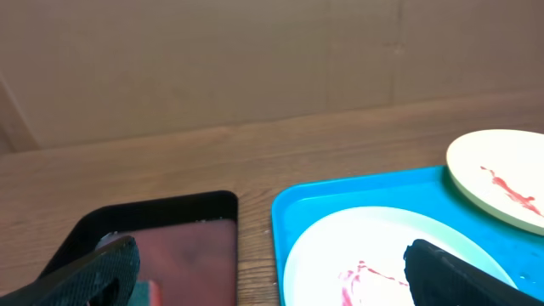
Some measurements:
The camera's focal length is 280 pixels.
Input: In a vertically flipped version of this photo, is the yellow-green plate at (501, 173) on the left or right?
Output: right
Input: Suppose another picture is butted against this photo's right edge. Is the yellow-green plate at (501, 173) nearer that shared border than the opposite edge?
Output: yes
